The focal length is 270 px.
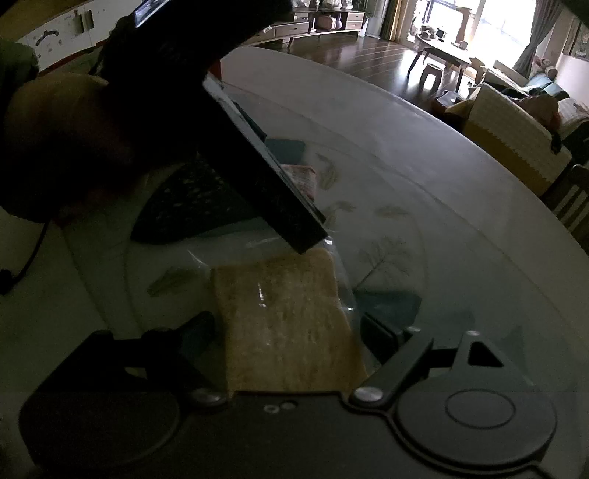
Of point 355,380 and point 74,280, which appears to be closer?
point 355,380

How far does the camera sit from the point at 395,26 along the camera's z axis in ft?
9.726

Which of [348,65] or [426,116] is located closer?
[426,116]

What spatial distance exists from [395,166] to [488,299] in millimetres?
163

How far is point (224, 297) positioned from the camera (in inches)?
6.17

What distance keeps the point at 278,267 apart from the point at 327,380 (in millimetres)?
72

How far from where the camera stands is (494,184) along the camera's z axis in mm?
274

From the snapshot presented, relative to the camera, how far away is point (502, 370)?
0.180 ft

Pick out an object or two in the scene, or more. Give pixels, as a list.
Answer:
- glass turntable (423, 228)

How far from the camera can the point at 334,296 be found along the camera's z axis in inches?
6.33

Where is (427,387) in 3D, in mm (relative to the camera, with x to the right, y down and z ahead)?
(35, 34, 56)

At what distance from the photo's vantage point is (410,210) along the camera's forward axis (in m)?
0.234

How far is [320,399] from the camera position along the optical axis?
2.22 inches

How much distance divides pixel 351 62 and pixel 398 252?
2.949 metres

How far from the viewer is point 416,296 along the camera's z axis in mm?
188

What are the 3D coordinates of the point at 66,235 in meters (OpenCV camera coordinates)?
(-0.208, -0.016, 0.195)

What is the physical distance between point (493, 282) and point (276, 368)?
0.675ft

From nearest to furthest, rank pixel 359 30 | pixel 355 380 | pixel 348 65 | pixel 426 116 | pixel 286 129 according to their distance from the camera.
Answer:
pixel 355 380 → pixel 286 129 → pixel 426 116 → pixel 348 65 → pixel 359 30
